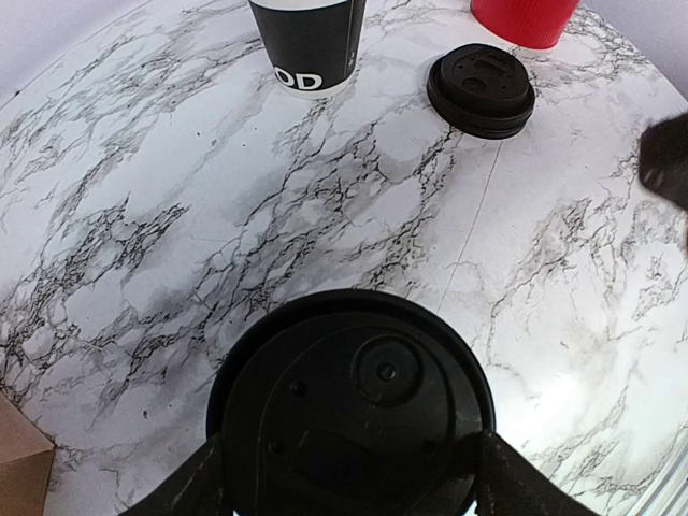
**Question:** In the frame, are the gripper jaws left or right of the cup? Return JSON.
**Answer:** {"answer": "right"}

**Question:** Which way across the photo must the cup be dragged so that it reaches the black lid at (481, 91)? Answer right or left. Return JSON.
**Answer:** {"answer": "right"}

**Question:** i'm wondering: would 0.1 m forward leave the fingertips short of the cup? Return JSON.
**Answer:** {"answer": true}

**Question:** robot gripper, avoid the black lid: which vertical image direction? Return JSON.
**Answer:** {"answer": "down"}

